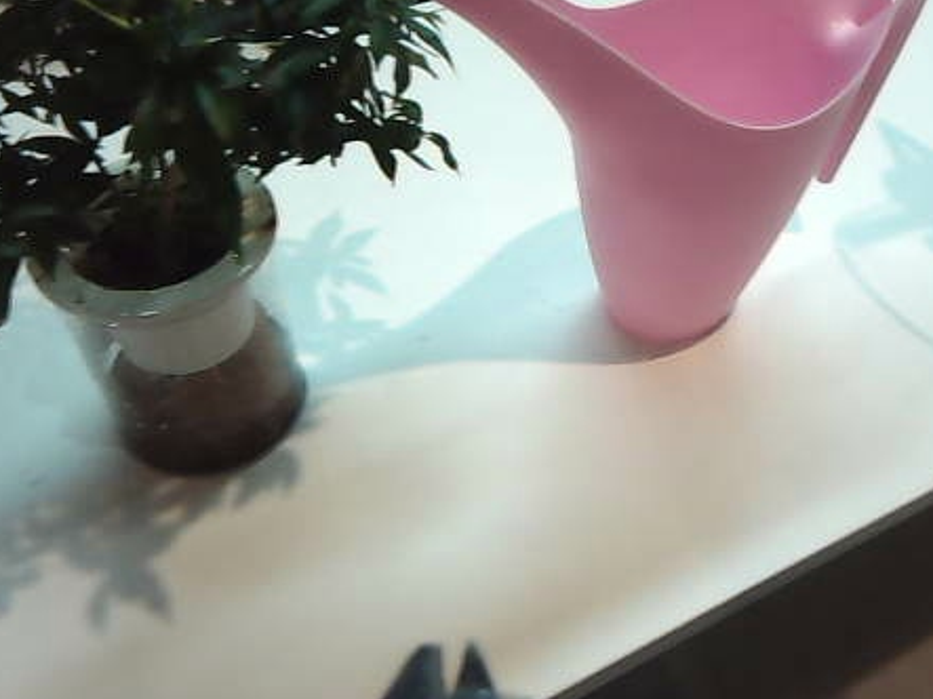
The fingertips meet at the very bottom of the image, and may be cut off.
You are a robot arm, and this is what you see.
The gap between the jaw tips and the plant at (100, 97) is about 0.270 m.
